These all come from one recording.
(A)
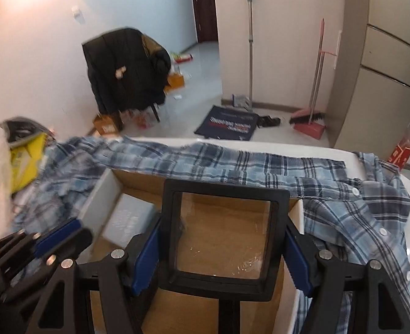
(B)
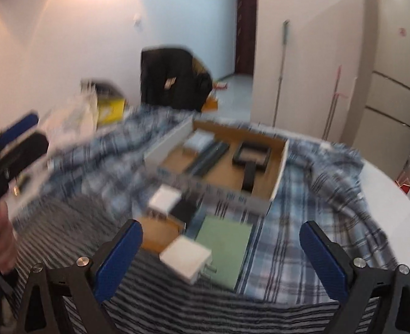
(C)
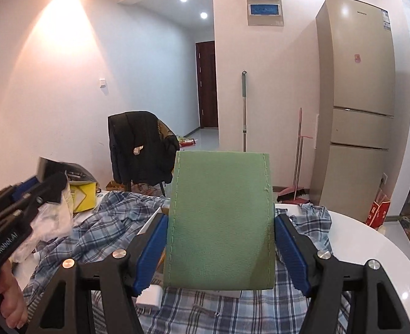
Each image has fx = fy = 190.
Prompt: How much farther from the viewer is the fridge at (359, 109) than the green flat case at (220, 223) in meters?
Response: 0.771

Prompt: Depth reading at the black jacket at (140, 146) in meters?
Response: 1.544

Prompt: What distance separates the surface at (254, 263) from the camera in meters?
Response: 0.099

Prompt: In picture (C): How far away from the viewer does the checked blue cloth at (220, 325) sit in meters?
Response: 0.222

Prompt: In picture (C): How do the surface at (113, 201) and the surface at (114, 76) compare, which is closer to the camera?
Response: surface at (113, 201)

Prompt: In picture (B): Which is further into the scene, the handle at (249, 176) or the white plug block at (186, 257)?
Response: handle

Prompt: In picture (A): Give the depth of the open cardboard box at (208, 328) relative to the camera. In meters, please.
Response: 0.135

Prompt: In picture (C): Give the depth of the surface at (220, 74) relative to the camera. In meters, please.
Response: 1.588

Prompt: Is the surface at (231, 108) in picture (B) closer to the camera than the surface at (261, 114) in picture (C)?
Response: No.

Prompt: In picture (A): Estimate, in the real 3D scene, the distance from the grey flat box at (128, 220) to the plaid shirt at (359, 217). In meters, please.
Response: 0.281

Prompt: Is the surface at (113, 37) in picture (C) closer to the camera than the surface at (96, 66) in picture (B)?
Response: No.

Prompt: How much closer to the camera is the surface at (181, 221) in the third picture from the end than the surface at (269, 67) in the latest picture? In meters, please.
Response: 1.310

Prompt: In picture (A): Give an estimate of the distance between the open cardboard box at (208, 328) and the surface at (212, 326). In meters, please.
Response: 0.005

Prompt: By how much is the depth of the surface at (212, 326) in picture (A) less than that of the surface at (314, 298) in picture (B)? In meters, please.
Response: 0.028

